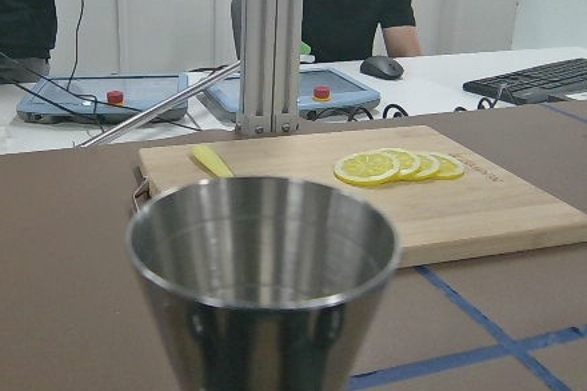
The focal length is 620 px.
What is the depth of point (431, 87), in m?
1.30
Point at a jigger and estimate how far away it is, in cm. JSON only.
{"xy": [266, 272], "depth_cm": 13.1}
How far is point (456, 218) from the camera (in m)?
0.49
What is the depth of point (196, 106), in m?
1.16
